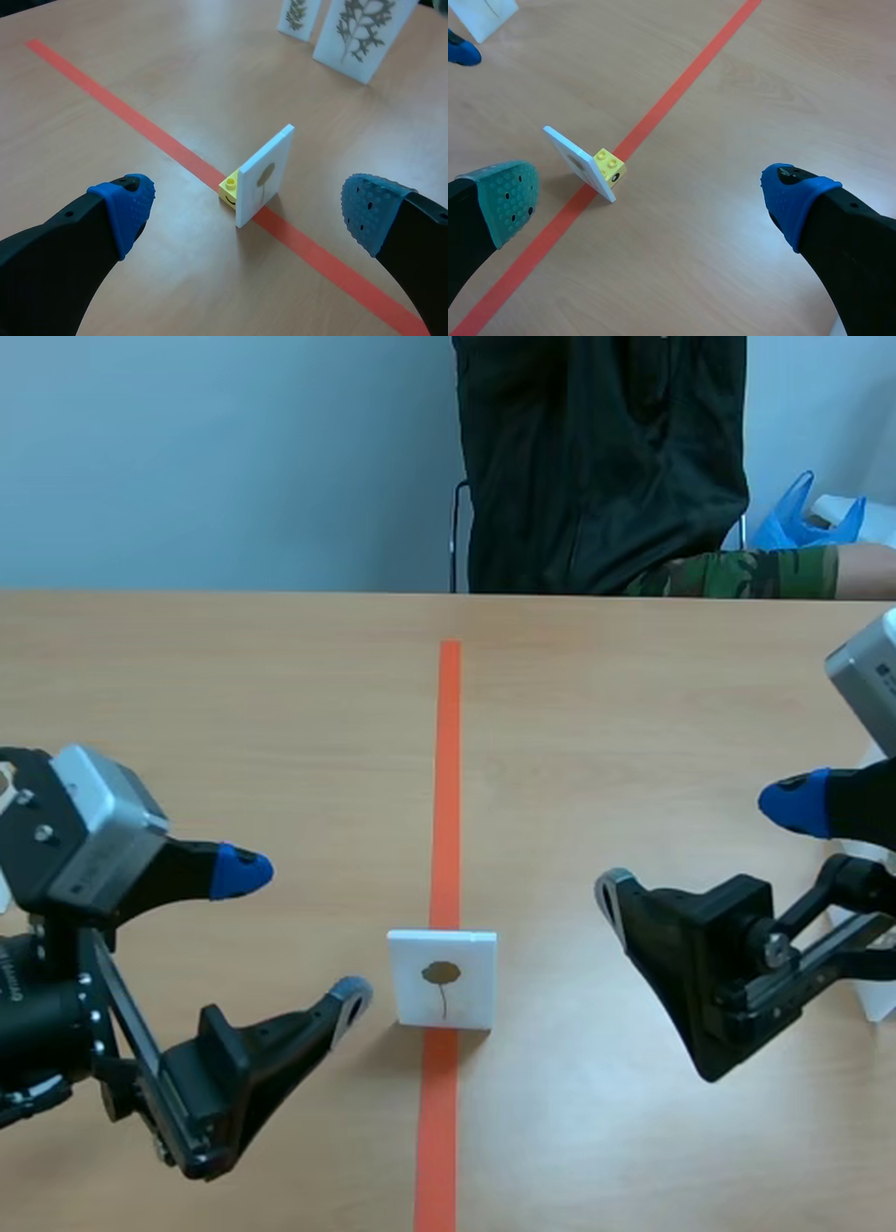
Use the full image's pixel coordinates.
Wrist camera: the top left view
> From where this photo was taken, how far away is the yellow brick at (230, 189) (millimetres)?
238
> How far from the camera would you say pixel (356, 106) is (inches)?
13.5
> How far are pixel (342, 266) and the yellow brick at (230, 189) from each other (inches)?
4.4
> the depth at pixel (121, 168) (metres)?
0.268
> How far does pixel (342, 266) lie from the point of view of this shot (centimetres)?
22.3
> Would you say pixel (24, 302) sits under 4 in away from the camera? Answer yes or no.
Yes
